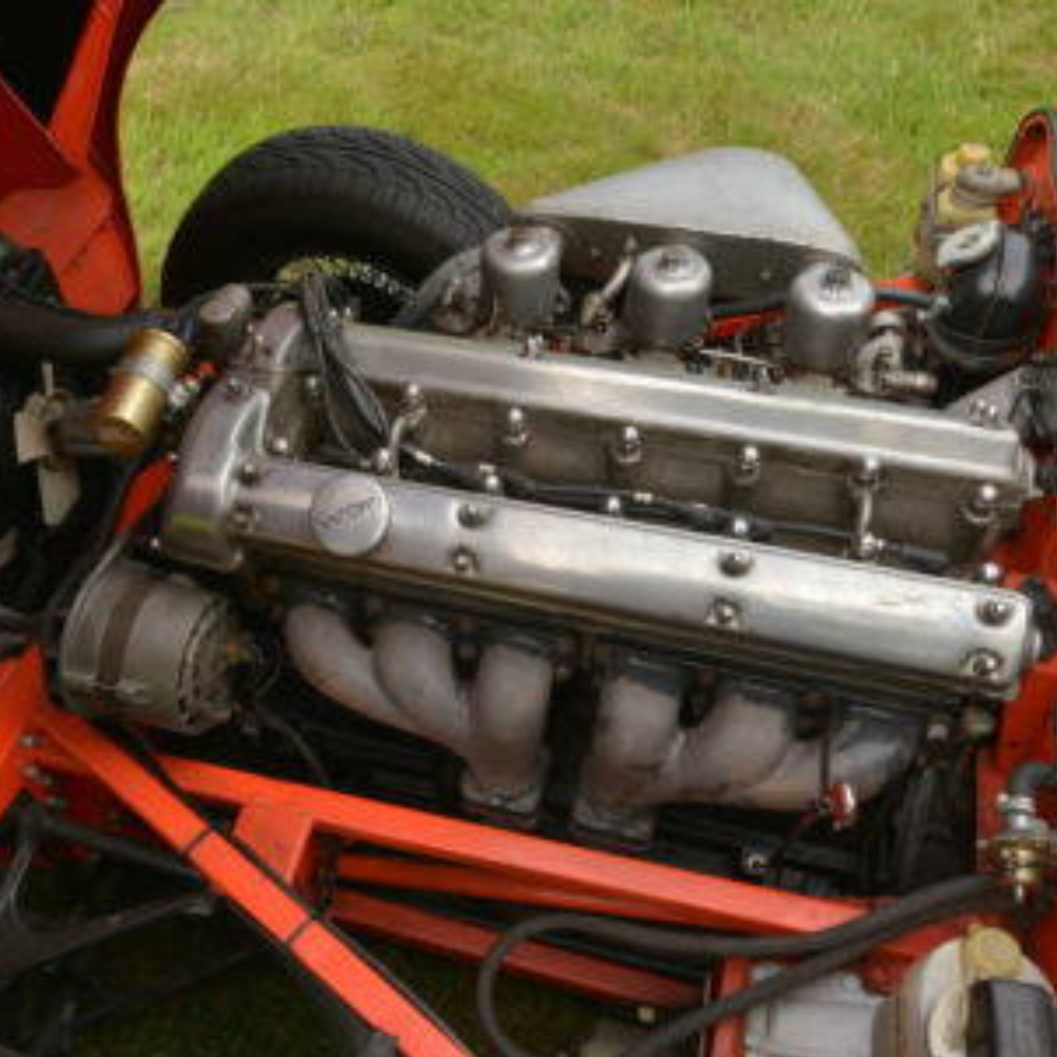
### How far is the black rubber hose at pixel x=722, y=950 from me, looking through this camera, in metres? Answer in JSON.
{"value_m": 1.32}

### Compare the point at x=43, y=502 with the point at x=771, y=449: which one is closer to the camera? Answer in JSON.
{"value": "point at x=771, y=449"}

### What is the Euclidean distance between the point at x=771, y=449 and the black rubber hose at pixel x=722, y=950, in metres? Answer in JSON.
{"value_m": 0.43}

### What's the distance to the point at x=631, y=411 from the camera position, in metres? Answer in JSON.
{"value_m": 1.37}

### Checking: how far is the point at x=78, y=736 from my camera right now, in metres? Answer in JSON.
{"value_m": 1.50}

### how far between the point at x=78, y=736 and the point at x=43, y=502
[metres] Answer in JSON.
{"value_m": 0.34}

